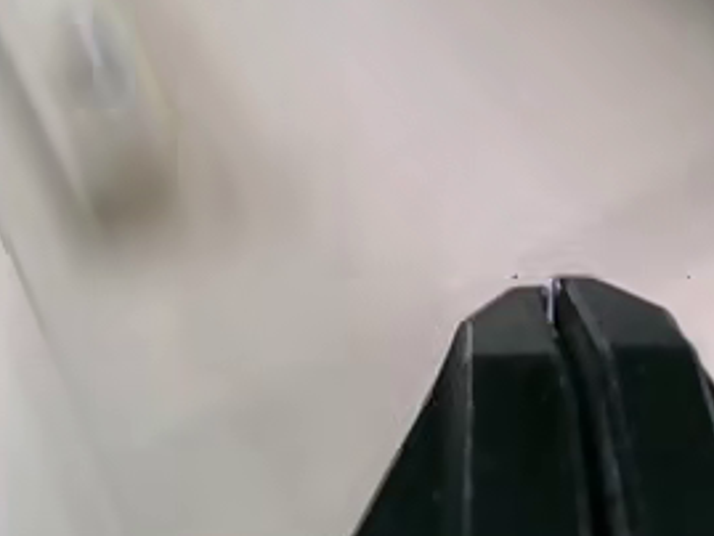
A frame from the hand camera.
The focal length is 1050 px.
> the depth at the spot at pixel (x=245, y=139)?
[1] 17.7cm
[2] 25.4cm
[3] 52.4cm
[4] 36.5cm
1
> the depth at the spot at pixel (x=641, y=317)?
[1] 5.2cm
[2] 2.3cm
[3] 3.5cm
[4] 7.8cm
4
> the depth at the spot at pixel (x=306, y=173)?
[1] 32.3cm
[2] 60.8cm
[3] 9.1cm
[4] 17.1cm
4
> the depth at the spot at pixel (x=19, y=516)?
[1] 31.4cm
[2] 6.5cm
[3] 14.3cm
3
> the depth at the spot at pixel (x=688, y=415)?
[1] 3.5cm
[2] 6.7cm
2
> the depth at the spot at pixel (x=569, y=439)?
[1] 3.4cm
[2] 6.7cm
2
